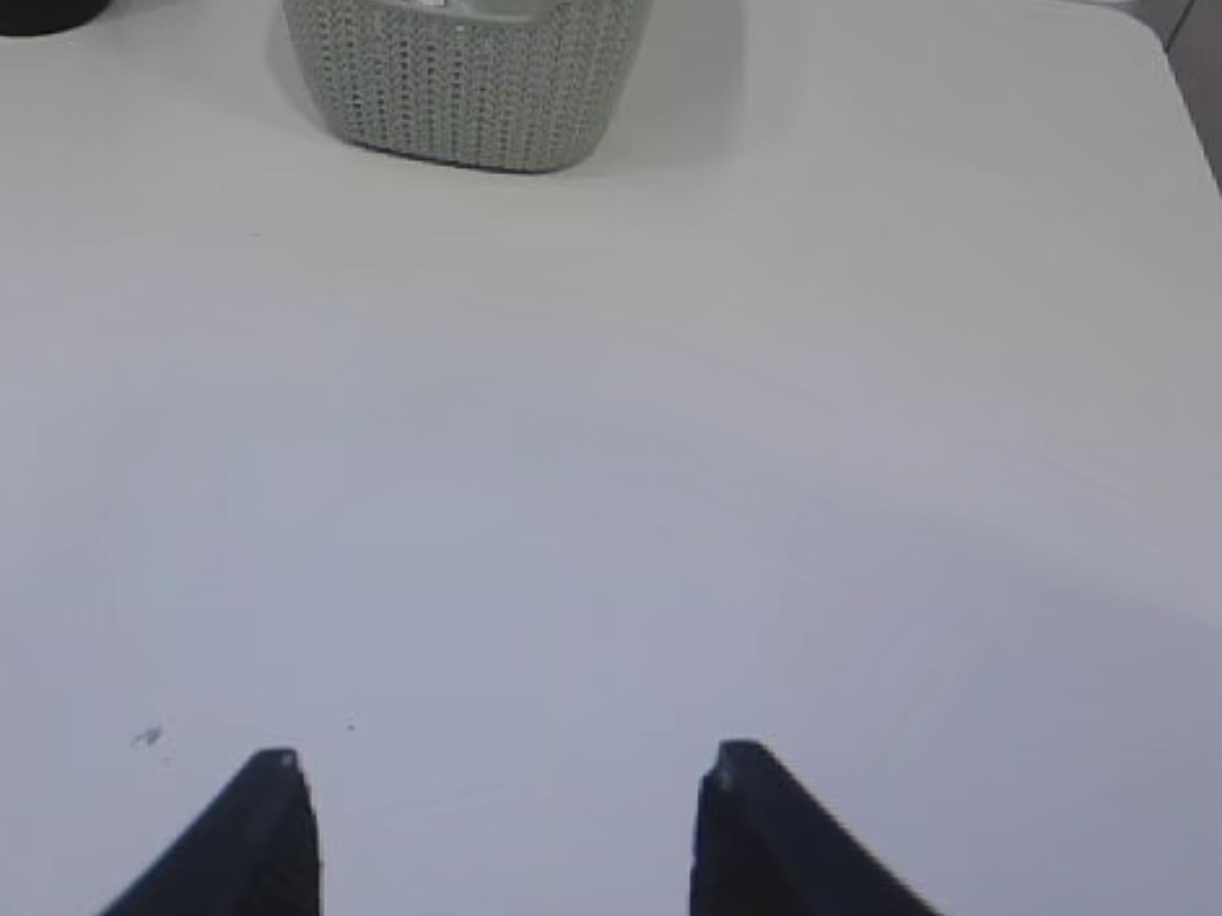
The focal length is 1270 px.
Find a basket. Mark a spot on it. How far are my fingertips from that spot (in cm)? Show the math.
Where the fingertips would meet: pixel (500, 783), depth: about 12.1 cm
Basket: pixel (504, 79), depth: about 49.4 cm
Ahead = object depth - fingertip depth = 49.4 - 12.1 = 37.3 cm
Right of the fingertips: about -0.2 cm
Down from the fingertips: about -19.5 cm
Total distance = sqrt(ahead^2 + right^2 + down^2) = sqrt(37.3^2 + (-0.2)^2 + (-19.5)^2) = 42.1 cm
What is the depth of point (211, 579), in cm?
39.7
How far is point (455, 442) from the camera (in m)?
0.441
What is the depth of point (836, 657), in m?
0.396
